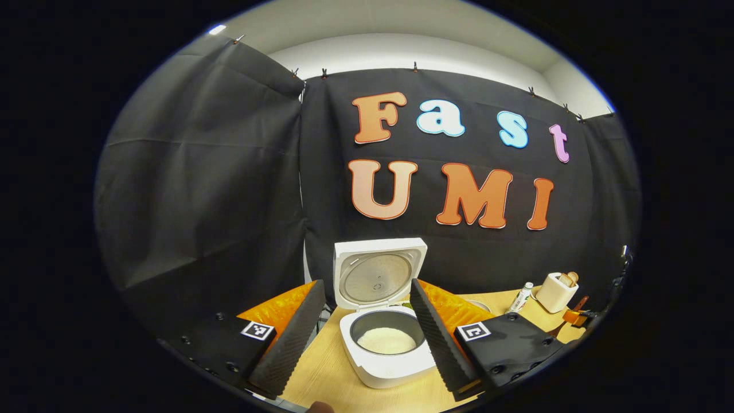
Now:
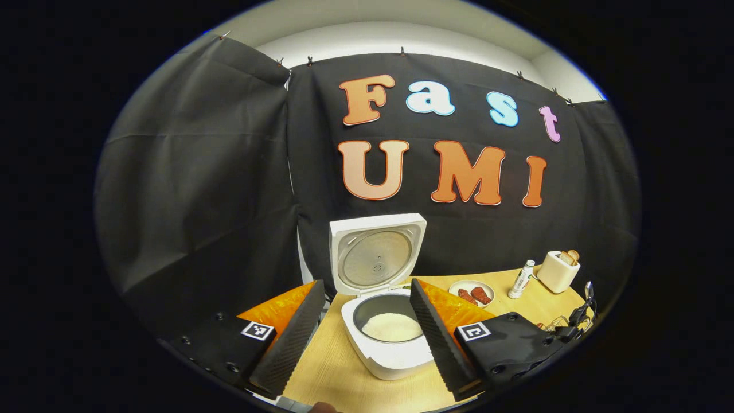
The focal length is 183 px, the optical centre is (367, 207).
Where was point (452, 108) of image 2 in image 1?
[462, 129]
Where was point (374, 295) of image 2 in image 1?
[372, 311]
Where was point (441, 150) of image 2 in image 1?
[449, 173]
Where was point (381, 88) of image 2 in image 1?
[393, 106]
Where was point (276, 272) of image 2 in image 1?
[280, 281]
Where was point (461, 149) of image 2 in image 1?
[469, 172]
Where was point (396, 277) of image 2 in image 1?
[395, 295]
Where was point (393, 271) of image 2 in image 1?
[392, 290]
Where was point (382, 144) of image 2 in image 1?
[391, 165]
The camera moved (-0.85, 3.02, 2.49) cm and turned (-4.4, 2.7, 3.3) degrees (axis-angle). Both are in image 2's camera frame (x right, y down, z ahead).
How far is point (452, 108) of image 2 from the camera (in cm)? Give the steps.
Match in image 1: (462, 129)
Lens distortion: too large to triangulate
Depth by eye ~ 68.6 cm
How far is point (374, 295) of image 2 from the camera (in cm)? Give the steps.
Match in image 1: (372, 311)
Lens distortion: too large to triangulate
Depth by eye ~ 46.8 cm
